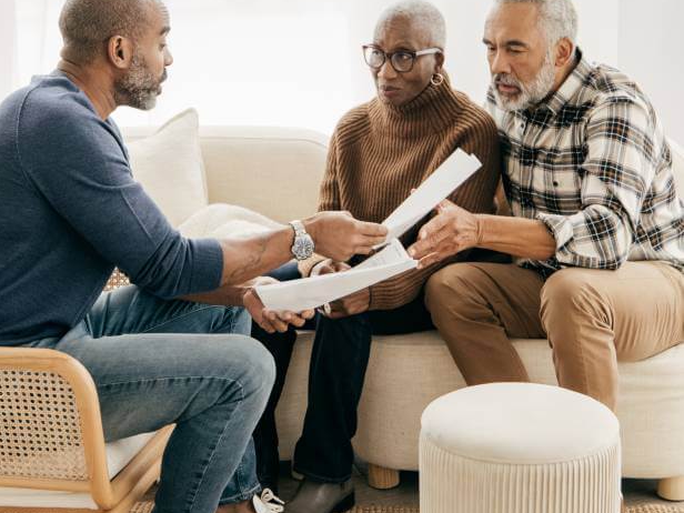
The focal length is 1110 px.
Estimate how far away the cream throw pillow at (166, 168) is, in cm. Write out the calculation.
Edges: (138, 133), (182, 225)
Real span ≈ 26.8 cm
Apparent span = √((182 - 138)² + (225 - 133)²) = 102 px
Depth = focal length · real span / apparent span = 1110 · 26.8 / 102 = 291.6 cm
